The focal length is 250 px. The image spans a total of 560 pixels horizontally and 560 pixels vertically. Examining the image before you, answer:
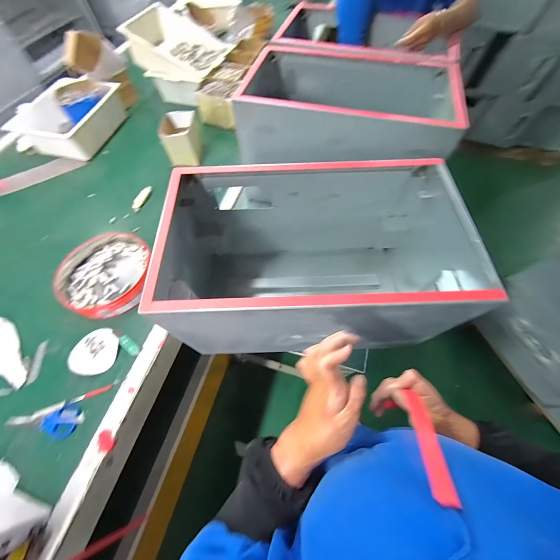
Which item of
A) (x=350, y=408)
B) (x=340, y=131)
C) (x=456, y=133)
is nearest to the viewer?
(x=350, y=408)

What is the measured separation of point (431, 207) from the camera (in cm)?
53.0

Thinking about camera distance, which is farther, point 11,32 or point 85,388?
point 11,32

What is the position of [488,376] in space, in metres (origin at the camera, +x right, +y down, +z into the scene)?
(1.151, 0.532, 1.370)

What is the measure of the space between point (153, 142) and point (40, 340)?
0.838 meters

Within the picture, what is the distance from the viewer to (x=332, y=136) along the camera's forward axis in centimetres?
58.9

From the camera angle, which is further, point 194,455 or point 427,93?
point 194,455

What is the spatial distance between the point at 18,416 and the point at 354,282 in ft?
2.920

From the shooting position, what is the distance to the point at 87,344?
646 mm

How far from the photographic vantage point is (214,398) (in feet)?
3.845

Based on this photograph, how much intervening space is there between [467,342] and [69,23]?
8.977 feet

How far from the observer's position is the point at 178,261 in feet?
1.702

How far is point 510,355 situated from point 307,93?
1.308 m

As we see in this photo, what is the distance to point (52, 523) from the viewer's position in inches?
19.06

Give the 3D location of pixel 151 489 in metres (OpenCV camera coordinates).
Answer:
(-0.507, 0.827, 0.978)

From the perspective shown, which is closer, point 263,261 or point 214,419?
point 263,261

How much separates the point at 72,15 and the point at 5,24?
1.178 feet

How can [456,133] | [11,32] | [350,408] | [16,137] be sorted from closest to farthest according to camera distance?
[350,408], [456,133], [16,137], [11,32]

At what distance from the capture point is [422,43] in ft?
2.356

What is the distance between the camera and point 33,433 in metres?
0.563

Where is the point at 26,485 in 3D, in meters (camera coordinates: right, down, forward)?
(-0.538, 0.436, 0.527)

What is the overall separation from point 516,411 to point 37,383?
1.974 metres

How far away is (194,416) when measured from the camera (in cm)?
112.8
